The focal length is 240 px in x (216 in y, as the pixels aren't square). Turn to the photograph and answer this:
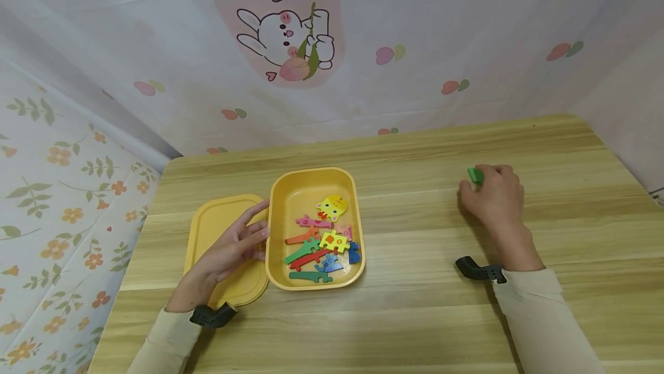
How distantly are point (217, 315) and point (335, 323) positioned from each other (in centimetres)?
18.2

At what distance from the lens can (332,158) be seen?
56.5 centimetres

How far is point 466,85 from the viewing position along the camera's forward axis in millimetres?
473

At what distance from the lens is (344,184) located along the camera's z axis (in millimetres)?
505

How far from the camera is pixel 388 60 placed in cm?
41.8

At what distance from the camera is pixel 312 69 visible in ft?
1.395

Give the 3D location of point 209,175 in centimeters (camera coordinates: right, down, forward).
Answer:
(-28.7, -3.2, 58.8)

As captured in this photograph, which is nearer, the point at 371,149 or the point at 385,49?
the point at 385,49

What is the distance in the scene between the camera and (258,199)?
528mm

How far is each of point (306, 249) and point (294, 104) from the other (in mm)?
320

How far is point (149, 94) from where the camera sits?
44.8 centimetres

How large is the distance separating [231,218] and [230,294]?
0.532 ft

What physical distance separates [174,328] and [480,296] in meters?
0.466

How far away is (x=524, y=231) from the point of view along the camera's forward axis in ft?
1.191

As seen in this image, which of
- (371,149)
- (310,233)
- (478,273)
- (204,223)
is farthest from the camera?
(371,149)

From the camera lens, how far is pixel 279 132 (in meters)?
0.568

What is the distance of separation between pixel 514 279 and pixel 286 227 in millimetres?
378

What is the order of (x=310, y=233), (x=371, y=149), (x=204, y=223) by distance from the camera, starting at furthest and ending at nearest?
1. (x=371, y=149)
2. (x=204, y=223)
3. (x=310, y=233)

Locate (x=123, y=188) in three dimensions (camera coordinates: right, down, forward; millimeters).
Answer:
(-425, 2, 505)

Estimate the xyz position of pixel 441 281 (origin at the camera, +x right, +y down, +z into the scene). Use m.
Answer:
(0.189, 0.174, 0.406)

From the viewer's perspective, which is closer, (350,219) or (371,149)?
(350,219)

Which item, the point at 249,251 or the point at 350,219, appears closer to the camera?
the point at 249,251

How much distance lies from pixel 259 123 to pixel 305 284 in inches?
14.89
